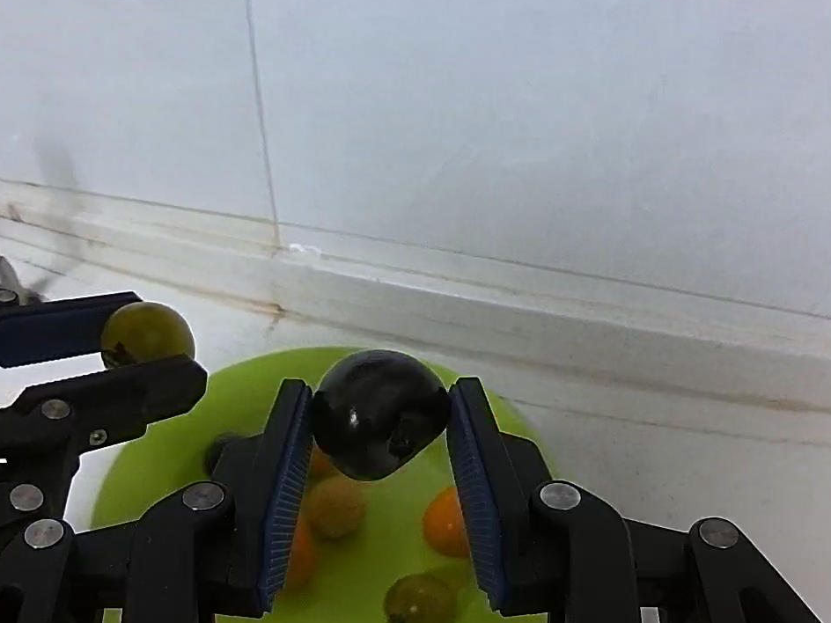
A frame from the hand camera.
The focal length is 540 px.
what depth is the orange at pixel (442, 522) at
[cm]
20.7 cm.
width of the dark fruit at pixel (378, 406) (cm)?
Close to 2.7 cm.
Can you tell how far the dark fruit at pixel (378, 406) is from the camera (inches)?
Approximately 4.2 in.
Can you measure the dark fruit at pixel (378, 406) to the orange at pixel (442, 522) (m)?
They're about 0.134 m apart.
